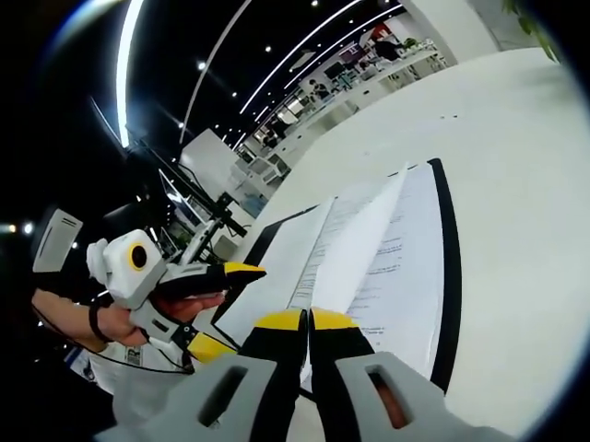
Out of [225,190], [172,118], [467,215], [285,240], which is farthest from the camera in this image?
[225,190]

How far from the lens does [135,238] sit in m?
0.143

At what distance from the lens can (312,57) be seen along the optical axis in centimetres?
410.4

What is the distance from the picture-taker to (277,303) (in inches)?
10.63

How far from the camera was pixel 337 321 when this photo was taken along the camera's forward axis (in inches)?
3.51

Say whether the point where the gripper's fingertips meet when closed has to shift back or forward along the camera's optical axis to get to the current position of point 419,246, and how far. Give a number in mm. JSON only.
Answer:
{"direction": "forward", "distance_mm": 40}

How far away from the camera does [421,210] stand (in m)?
0.193

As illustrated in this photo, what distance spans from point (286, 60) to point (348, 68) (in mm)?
1703

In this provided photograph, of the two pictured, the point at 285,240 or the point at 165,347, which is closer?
the point at 165,347

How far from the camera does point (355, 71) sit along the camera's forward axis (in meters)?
3.735

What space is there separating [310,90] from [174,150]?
390.9cm

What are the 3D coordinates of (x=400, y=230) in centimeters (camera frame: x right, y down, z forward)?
(10.9, 0.6, 19.8)

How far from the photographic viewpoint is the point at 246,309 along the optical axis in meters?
0.322

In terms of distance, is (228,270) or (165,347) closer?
(165,347)

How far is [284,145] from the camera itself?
2904 mm

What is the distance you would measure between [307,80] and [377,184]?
18.855 feet

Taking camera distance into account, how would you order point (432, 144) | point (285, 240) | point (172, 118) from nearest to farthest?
point (432, 144)
point (285, 240)
point (172, 118)

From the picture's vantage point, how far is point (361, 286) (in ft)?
0.607

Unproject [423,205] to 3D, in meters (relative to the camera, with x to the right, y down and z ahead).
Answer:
(0.141, -0.022, 0.194)

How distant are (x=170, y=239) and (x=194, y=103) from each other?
316.7 centimetres

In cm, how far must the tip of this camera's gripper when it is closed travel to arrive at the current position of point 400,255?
11.1

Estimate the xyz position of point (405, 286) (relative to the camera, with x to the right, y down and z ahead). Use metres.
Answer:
(0.090, 0.055, 0.148)

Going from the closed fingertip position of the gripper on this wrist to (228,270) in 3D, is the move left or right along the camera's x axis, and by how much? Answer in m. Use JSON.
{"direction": "left", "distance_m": 0.088}

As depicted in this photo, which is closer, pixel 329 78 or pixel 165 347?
pixel 165 347

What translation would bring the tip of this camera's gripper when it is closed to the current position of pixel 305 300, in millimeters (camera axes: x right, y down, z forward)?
(0, 33, 105)

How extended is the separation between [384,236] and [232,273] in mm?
178

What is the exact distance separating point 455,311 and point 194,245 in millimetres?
677
